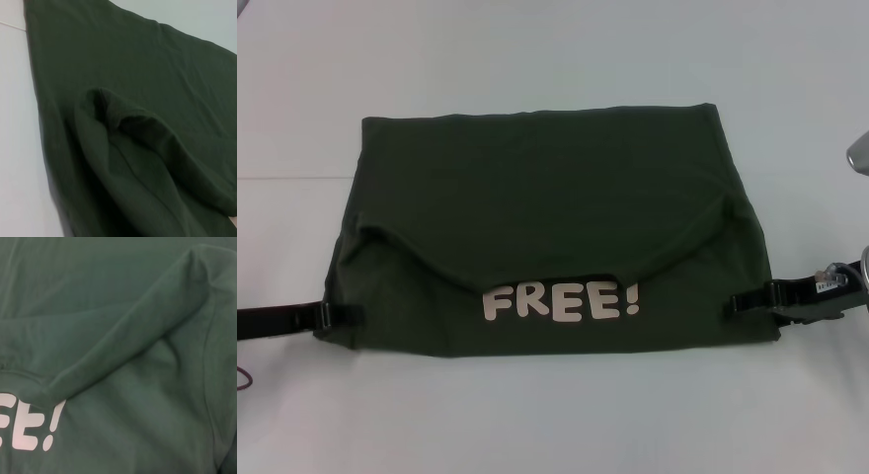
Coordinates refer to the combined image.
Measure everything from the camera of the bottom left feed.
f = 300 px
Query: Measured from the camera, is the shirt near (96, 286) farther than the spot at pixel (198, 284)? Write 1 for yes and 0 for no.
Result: 1
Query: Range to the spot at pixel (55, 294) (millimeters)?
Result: 321 mm
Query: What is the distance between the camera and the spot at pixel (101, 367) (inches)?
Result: 10 in
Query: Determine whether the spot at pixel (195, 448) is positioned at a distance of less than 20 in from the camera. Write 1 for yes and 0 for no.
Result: 1
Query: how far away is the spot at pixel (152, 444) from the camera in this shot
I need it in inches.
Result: 9 in
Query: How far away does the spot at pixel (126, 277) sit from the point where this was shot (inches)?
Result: 11 in
